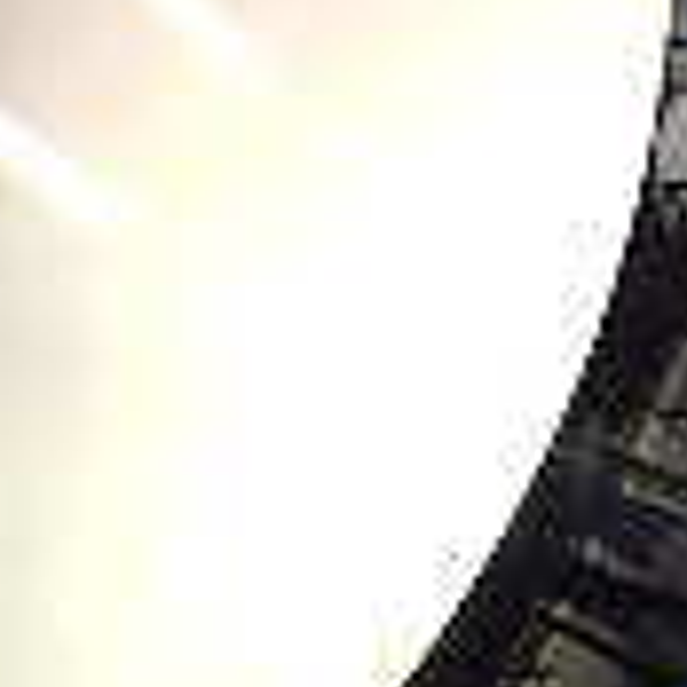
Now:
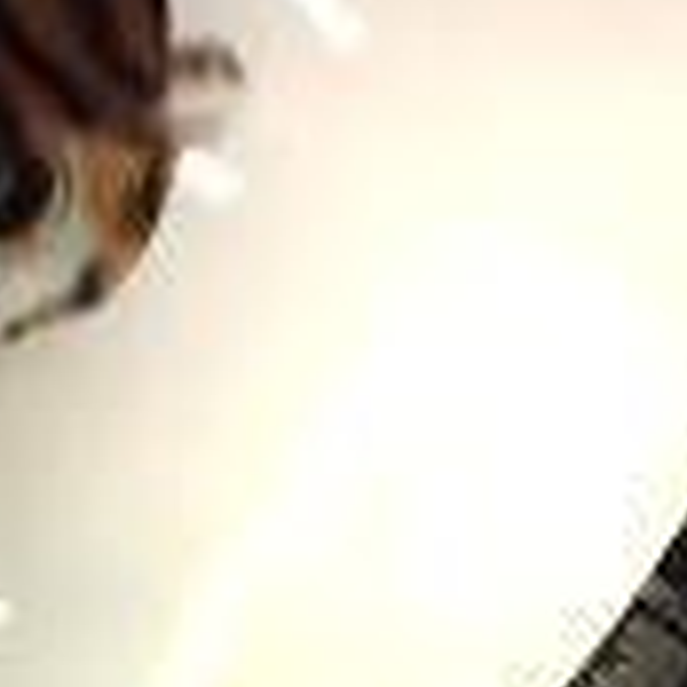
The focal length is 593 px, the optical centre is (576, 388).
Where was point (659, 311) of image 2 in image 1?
[417, 341]
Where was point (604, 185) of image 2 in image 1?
[326, 234]
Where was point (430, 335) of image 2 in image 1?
[157, 385]
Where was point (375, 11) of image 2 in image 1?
[72, 126]
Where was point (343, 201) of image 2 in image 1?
[61, 284]
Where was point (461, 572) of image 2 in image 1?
[235, 592]
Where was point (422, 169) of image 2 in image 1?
[129, 248]
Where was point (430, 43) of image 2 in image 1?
[124, 142]
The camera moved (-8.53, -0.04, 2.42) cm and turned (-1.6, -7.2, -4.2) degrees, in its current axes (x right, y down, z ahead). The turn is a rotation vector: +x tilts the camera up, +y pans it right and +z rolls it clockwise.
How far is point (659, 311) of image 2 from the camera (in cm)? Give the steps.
In image 1: (417, 341)
Lens distortion: small
Corrected for the turn = (417, 341) rotated by (1.6, 7.2, 4.2) degrees = (499, 317)
Shift in x = 499 − 659 = -160 px
Pixels from centre = 499 − 576 = -77 px
Depth = (focal length × move right − pixels from centre × move ahead) / shift = (593 × (-8.53) − (-77) × 2.42) / (-160) = (-5058.29 − (-186.34)) / (-160) = -4871.95 / (-160) = 30.4 cm
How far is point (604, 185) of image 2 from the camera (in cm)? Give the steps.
In image 1: (326, 234)
Lens distortion: too large to triangulate
Depth by eye ≈ 23.4 cm
